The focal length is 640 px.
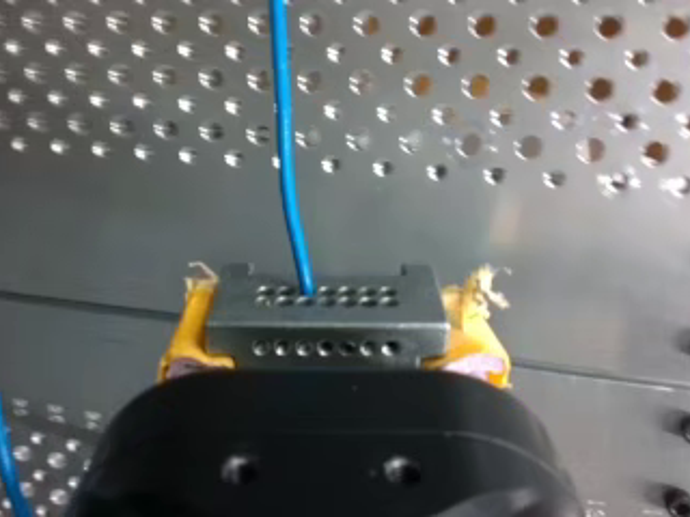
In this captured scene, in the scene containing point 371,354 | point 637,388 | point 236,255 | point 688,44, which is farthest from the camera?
point 236,255

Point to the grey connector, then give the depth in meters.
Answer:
(326, 313), 0.113 meters

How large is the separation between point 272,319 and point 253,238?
151mm

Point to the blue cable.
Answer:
(290, 162)

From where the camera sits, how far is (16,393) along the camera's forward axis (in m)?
0.31

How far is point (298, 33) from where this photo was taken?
0.24 metres

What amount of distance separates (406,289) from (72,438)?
0.24 meters

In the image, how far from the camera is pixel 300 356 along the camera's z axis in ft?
0.37

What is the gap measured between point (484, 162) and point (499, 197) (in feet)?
0.04

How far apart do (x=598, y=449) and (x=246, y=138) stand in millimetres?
177

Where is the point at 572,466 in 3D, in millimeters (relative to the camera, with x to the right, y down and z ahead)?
(86, 79, 248)

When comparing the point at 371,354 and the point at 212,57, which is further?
the point at 212,57

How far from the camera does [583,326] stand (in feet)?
0.77

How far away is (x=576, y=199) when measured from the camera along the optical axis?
0.23 m

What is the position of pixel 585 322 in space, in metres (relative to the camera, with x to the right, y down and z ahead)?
(0.086, 0.023, 0.235)

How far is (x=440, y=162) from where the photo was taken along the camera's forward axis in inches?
9.28

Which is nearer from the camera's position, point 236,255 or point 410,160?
point 410,160

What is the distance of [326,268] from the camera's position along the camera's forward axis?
255mm

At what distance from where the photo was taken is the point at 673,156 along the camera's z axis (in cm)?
21.7
